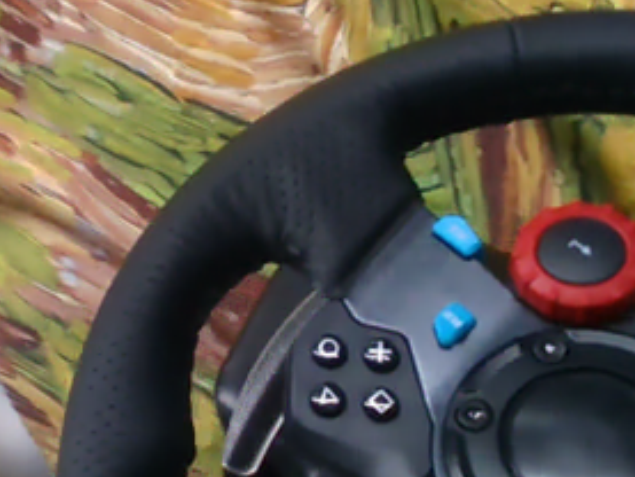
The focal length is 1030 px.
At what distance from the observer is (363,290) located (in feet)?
0.95

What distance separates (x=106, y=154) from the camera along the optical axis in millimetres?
531

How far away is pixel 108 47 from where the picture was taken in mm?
523

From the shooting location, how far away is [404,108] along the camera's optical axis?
0.31 m

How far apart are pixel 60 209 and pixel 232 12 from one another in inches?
5.80

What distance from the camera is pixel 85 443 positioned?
0.27m

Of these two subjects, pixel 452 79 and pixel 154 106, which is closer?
pixel 452 79

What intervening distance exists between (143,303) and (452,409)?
0.09 meters

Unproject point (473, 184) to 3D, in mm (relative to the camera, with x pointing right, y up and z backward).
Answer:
(63, 22, -437)

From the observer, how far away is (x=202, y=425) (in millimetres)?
526

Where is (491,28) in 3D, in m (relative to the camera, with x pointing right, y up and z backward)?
(0.050, 0.061, -0.319)

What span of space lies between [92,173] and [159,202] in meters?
0.05

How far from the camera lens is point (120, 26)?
1.695ft

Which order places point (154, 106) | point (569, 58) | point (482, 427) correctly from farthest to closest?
point (154, 106) → point (569, 58) → point (482, 427)

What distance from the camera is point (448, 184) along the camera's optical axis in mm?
440

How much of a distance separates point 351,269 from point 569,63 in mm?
87

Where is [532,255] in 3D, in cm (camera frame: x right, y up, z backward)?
(5.5, -0.5, -27.6)

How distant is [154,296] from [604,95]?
14.2 cm

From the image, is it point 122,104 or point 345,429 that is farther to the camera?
point 122,104

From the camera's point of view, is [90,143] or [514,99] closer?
[514,99]

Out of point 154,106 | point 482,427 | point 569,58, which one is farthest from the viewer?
point 154,106

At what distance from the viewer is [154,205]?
51.6cm

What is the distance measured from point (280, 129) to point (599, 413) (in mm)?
118
